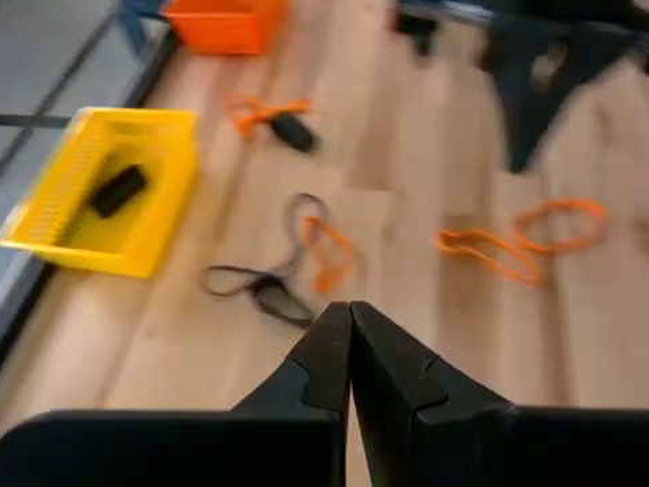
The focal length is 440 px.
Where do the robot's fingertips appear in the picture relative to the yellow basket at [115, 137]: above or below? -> Below
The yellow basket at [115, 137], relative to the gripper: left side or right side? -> Left
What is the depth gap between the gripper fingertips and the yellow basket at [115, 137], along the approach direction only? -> 33 centimeters
